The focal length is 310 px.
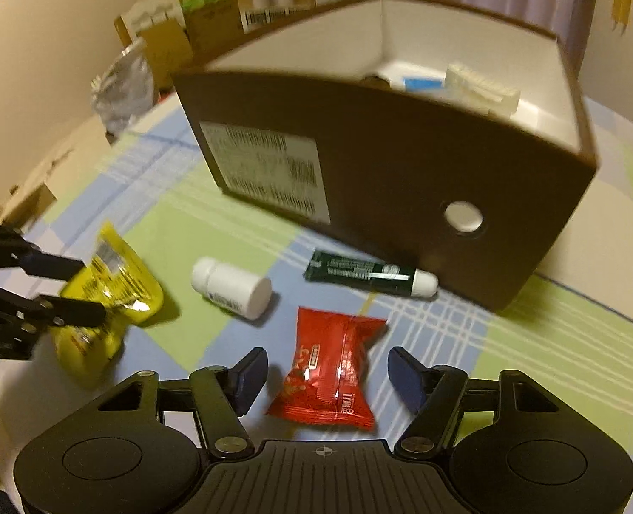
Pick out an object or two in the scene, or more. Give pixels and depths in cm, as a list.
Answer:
- brown box (409, 187): 14.2 cm

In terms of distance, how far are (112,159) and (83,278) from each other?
0.735ft

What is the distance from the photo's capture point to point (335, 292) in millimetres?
193

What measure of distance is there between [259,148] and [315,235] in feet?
0.236

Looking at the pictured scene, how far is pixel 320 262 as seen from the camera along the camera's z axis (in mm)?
201

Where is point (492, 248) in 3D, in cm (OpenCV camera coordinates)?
(8.5, -0.5, 13.7)

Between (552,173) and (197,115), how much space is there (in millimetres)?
205

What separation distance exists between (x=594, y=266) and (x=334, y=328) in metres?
0.211

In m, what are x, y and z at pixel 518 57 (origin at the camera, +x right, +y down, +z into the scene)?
(0.245, -0.252, 0.274)

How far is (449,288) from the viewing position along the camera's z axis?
0.609ft

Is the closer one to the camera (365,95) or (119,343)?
(365,95)

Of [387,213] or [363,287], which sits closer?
[387,213]

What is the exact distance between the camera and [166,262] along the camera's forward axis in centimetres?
22.2

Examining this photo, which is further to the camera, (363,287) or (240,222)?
(240,222)

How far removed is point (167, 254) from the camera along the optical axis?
0.226 meters

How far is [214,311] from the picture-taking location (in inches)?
7.59

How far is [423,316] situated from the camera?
0.177 m

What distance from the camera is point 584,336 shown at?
150 mm
